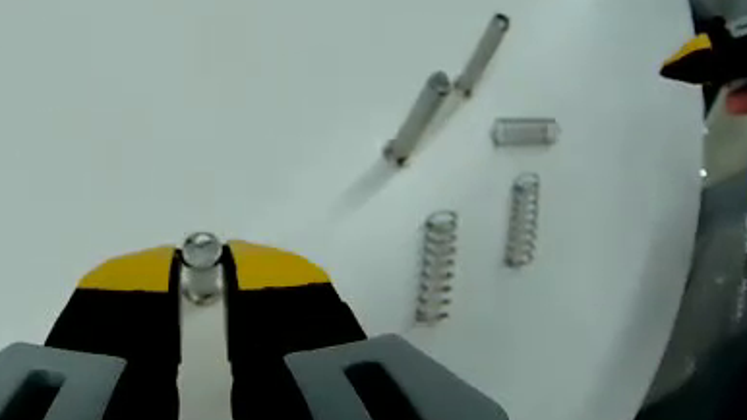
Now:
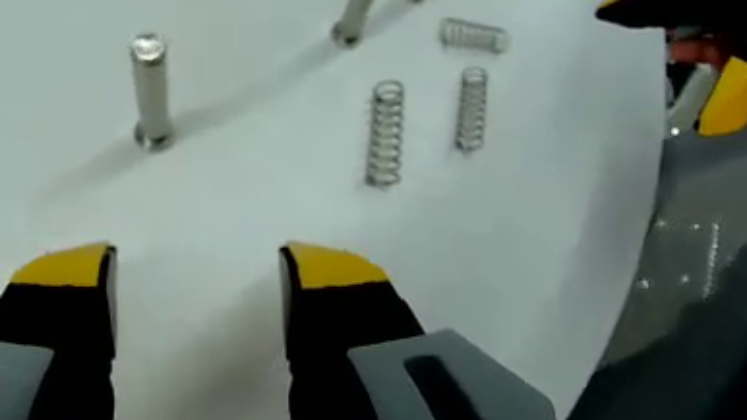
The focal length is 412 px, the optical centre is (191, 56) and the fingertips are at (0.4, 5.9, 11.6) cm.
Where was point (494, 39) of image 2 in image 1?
[545, 131]
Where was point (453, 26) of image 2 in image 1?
[505, 125]
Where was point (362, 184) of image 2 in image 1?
[413, 322]
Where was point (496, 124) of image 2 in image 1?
[546, 232]
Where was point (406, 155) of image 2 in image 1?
[456, 280]
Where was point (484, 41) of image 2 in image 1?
[535, 136]
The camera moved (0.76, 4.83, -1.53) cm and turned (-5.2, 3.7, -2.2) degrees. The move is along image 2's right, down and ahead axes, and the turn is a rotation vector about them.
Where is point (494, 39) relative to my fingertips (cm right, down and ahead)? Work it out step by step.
Same point in image 1: (545, 131)
Lens distortion: too large to triangulate
Depth by eye ≈ 21.4 cm
Right of the camera ≈ 19.6 cm
Down from the camera ≈ -1.1 cm
From the fingertips = (right, down, depth) - fingertips = (19.6, -1.1, 21.4) - (0.4, 5.9, 11.6) = (19.2, -7.0, 9.8) cm
Between the fingers? no
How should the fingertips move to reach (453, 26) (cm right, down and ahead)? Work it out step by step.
Same point in image 1: (505, 125)
Lens distortion: too large to triangulate
Depth by eye ≈ 21.7 cm
Right of the camera ≈ 16.2 cm
Down from the camera ≈ -1.9 cm
From the fingertips = (right, down, depth) - fingertips = (16.2, -1.9, 21.7) - (0.4, 5.9, 11.6) = (15.8, -7.8, 10.1) cm
Between the fingers? no
